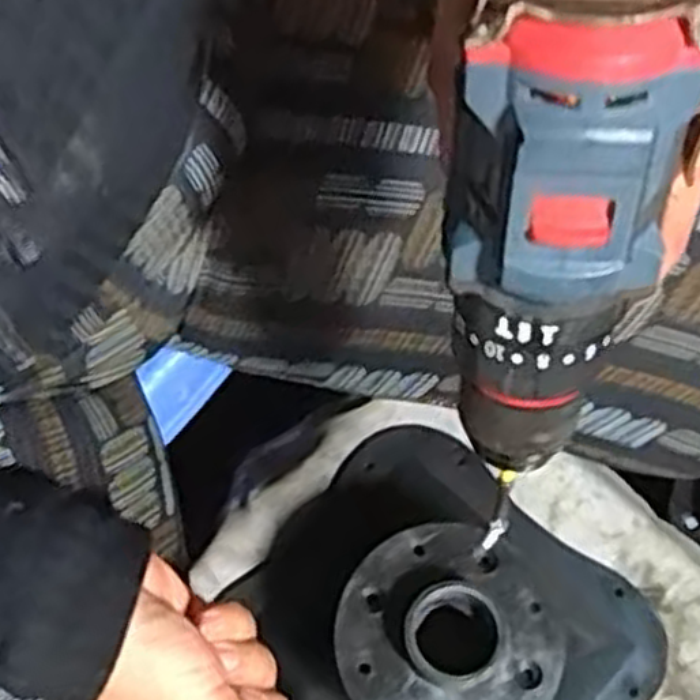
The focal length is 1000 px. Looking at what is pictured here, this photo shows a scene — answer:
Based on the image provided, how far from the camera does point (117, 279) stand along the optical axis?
1.319ft

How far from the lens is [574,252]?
248 mm

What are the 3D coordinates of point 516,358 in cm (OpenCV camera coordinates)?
(4.7, 0.3, 28.1)

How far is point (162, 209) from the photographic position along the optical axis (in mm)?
398

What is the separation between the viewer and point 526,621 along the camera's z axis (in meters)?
0.424

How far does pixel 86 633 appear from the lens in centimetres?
32.6

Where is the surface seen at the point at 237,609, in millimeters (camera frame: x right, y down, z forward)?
(-45, 105, 395)

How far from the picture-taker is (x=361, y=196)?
45.9 centimetres

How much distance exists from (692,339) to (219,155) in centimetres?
22.1

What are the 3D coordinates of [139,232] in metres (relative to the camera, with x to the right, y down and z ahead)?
(-0.081, -0.044, 0.393)

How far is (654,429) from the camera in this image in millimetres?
472

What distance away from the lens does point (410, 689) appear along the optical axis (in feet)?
1.341

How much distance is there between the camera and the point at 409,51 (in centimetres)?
47.0

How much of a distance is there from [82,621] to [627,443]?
27.4 cm
